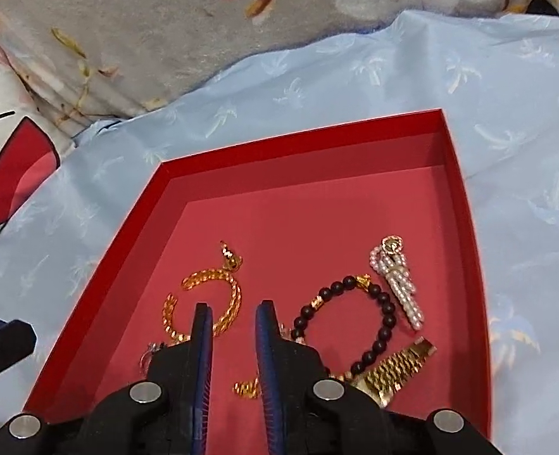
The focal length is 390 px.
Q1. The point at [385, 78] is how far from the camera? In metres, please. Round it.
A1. 0.36 metres

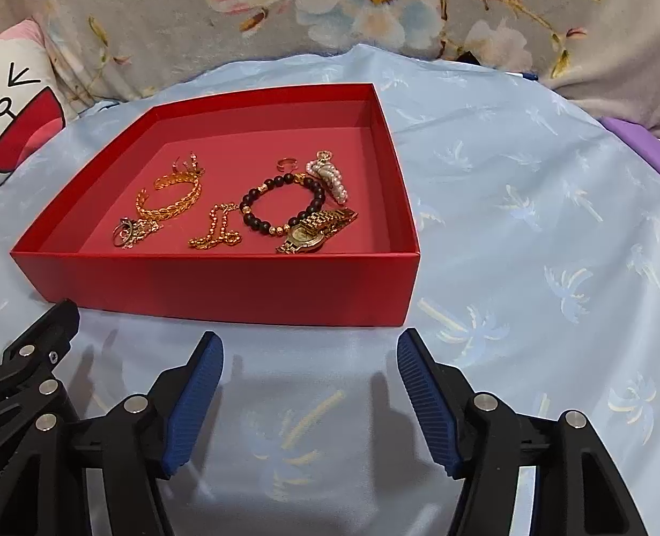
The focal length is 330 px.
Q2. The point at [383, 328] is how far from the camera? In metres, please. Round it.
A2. 0.16 metres

